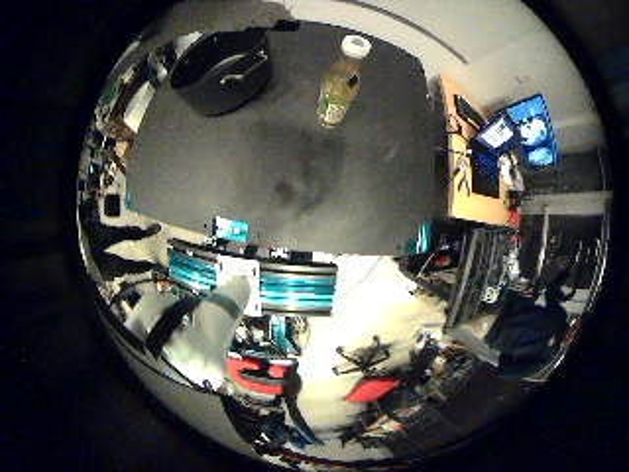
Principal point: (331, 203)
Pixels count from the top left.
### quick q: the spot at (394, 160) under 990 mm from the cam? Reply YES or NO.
YES.

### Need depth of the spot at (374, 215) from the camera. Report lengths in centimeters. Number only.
38

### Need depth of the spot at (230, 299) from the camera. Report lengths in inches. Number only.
9

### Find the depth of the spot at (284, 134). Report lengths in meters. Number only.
0.34

